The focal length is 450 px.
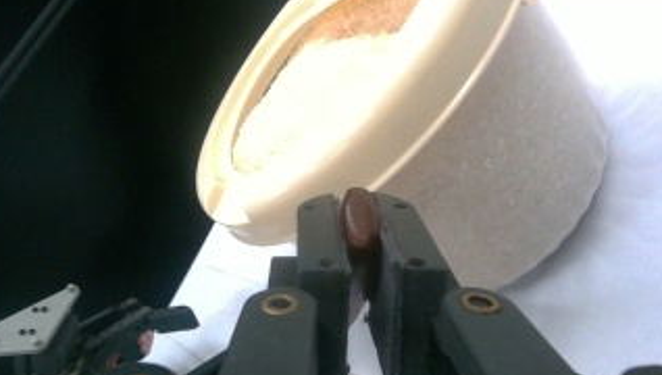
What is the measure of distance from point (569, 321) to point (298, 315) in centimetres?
19.7

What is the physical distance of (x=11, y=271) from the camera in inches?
39.23

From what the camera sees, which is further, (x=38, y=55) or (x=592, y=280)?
(x=38, y=55)

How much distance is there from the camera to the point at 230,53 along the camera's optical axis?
4.419 ft

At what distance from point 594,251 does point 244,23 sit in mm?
1319

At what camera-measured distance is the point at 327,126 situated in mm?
163

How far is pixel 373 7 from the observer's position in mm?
267

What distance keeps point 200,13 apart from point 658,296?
1321mm

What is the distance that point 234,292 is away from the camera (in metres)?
0.474

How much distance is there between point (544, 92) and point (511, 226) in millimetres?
57

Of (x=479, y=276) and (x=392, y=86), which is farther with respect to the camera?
(x=479, y=276)

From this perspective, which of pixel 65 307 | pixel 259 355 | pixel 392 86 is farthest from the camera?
pixel 65 307

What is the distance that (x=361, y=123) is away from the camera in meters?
0.154

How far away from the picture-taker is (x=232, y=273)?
50.3 cm

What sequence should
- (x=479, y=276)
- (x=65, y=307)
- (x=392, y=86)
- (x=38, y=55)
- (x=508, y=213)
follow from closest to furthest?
(x=392, y=86), (x=508, y=213), (x=479, y=276), (x=65, y=307), (x=38, y=55)

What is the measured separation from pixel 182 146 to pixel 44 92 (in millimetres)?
353

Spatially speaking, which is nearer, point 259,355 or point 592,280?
point 259,355

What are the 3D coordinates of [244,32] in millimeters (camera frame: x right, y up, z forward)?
(-262, 468, 1373)

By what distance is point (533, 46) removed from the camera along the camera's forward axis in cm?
18.4

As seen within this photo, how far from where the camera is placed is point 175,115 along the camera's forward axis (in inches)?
49.14

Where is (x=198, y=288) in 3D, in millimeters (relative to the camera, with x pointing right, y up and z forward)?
(-163, -124, 546)

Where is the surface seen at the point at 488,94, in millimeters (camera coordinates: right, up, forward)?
(58, 34, 170)

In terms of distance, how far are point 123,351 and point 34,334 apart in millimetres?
84
